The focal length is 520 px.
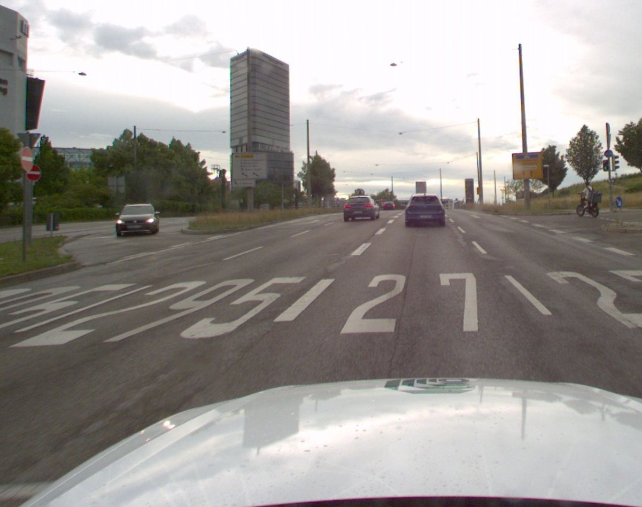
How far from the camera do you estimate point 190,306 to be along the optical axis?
8.06 metres

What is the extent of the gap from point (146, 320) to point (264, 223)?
2329 centimetres

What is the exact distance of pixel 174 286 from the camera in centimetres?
1007

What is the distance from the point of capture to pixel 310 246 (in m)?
15.8

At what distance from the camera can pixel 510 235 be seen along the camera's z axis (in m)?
16.0

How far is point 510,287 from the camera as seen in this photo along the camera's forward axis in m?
7.64

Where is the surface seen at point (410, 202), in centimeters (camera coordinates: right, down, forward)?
(381, -208, 2117)

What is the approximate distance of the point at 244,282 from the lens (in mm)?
9832

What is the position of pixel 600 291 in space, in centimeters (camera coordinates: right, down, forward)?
(404, 58, 699)

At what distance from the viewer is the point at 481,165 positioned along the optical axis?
62490 millimetres

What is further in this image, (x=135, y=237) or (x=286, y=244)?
(x=135, y=237)

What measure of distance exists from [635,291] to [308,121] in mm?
62527

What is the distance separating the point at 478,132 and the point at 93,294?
5960 cm

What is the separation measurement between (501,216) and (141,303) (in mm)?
23706

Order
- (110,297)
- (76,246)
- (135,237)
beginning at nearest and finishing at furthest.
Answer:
(110,297), (76,246), (135,237)

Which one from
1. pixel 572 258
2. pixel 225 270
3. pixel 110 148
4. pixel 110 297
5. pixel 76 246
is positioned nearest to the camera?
pixel 110 297

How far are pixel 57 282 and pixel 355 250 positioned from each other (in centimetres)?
648

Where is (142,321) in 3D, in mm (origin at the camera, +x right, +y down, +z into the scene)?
(-2180, 806, 7406)

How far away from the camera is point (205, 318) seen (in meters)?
7.23

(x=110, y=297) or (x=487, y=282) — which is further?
(x=110, y=297)

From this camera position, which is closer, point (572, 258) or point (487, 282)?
point (487, 282)

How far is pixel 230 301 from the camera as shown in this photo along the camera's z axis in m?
8.29

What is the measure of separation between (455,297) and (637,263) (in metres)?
4.90
